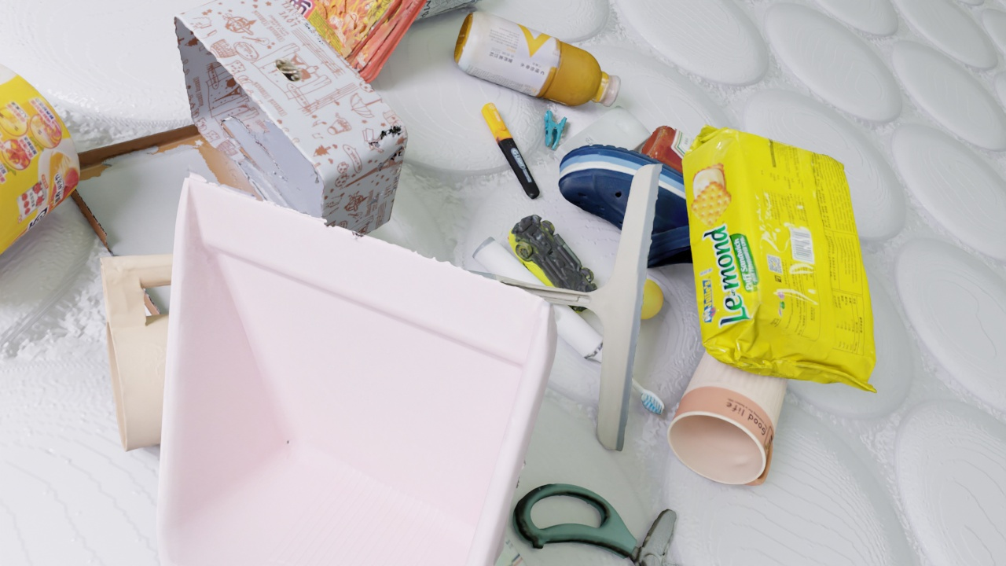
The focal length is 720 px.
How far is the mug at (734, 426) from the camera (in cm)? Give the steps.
Edges: (744, 371), (708, 479)
Physical size ≈ 10.2 cm
Size in pixels = √((744 − 708)² + (479 − 371)²) = 114 px
Distance = focal length × physical size / size in pixels = 720 × 10.2 / 114 = 64.4 cm
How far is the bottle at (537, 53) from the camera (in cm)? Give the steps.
Edges: (457, 36), (618, 92)
Physical size ≈ 19.2 cm
Size in pixels = √((618 − 457)² + (92 − 36)²) = 170 px
Distance = focal length × physical size / size in pixels = 720 × 19.2 / 170 = 81.3 cm
